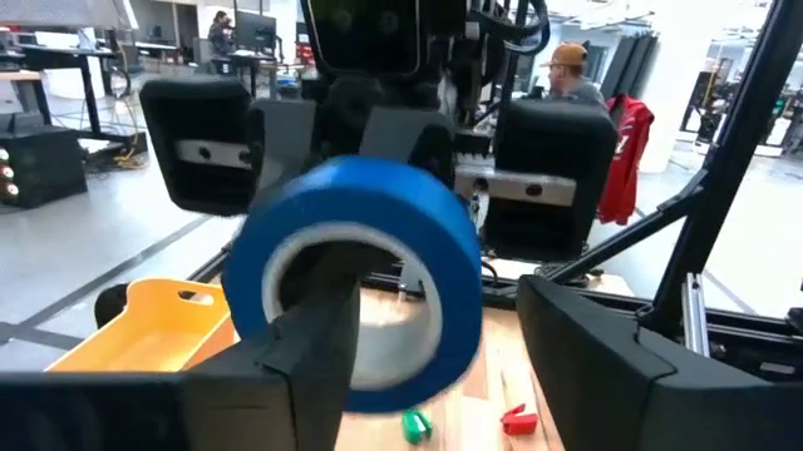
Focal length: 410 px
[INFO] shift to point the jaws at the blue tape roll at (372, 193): left by 17 millimeters, up by 34 millimeters
